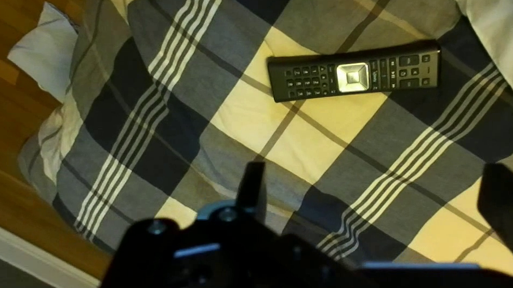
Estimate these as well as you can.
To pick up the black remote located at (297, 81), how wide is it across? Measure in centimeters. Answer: 4.8cm
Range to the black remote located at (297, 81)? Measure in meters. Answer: 0.451m
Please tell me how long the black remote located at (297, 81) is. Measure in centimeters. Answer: 18.8cm
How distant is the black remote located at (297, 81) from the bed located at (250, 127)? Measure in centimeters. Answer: 9.1cm
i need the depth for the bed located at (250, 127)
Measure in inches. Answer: 19.6in
